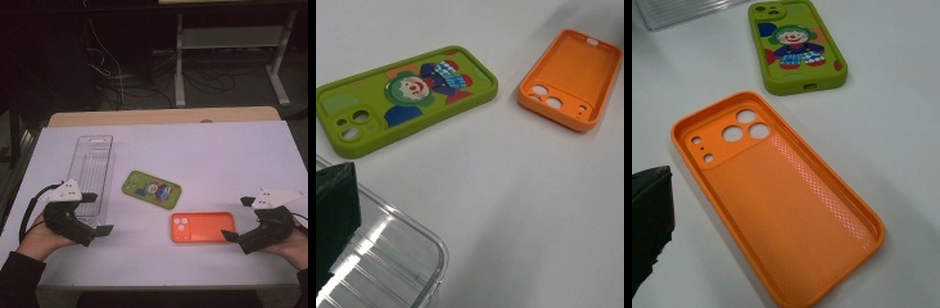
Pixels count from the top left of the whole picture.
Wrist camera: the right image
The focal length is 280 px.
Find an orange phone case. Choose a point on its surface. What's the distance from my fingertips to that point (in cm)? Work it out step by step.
Where the fingertips would meet: pixel (802, 170), depth ≈ 11.2 cm
Orange phone case: pixel (779, 193), depth ≈ 18.2 cm
Forward = object depth - fingertip depth = 18.2 - 11.2 = 7.0 cm
Right of the fingertips ≈ -1.0 cm
Down from the fingertips ≈ 1.9 cm
Distance = √(forward² + right² + down²) = √(7.0² + (-1.0)² + 1.9²) = 7.3 cm
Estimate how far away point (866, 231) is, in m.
0.165
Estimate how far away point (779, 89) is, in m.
0.237
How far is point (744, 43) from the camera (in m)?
0.294
